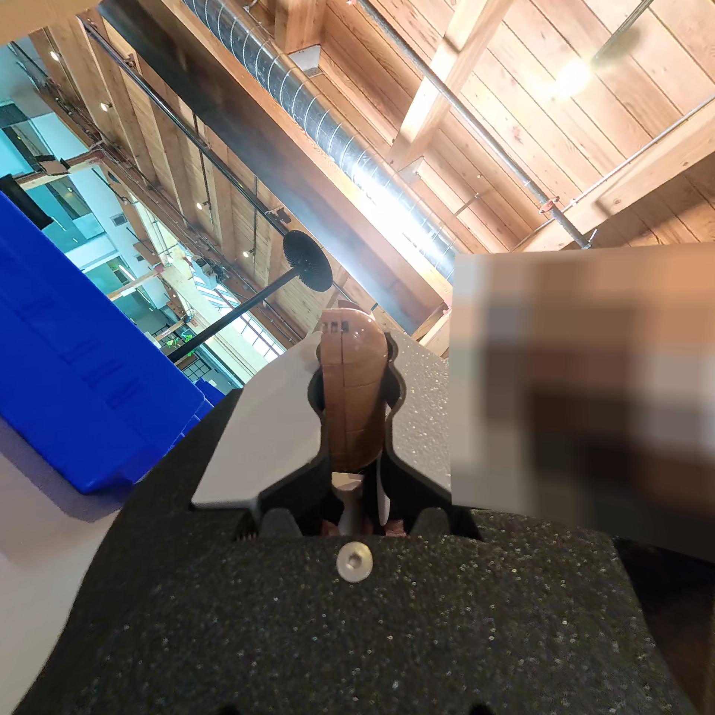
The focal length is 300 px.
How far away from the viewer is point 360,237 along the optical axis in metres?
2.709

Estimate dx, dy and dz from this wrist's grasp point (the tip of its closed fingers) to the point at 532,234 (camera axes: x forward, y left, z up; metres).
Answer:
(2.208, -1.372, 0.958)

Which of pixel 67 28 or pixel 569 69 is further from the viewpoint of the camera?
pixel 67 28

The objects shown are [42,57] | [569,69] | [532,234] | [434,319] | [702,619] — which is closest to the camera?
[702,619]

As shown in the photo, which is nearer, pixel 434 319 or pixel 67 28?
pixel 434 319

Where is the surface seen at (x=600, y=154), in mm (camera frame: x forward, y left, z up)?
(1835, -1489, 1240)

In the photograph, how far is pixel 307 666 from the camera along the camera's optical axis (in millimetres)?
40

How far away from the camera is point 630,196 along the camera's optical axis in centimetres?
157.7

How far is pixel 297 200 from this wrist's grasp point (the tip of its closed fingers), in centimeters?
277.6

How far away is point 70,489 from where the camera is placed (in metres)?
0.210

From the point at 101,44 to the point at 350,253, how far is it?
4319 millimetres

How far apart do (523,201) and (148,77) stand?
5.046 m

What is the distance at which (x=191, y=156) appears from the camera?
186.96 inches

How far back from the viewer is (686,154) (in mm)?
1357

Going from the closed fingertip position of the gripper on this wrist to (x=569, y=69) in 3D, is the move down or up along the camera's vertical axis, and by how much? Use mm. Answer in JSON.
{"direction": "up", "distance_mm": 1618}

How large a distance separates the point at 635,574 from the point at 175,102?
5.975 metres

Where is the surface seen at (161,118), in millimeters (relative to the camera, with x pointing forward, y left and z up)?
(4358, 2843, 3476)

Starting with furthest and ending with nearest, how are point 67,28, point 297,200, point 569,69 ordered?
point 67,28
point 297,200
point 569,69

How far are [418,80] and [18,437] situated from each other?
2987 mm

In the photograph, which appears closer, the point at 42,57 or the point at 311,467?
the point at 311,467

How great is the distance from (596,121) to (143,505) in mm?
2634

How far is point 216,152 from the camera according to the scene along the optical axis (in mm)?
4203

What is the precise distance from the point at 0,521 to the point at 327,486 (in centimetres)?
18.1

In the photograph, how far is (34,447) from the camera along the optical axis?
0.213m

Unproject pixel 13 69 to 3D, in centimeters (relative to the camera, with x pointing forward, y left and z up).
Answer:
(482.7, 554.0, 463.5)

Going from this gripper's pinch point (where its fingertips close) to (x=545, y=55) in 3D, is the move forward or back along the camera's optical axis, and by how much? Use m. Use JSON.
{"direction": "forward", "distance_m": 1.579}

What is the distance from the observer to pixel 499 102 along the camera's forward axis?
1997 mm
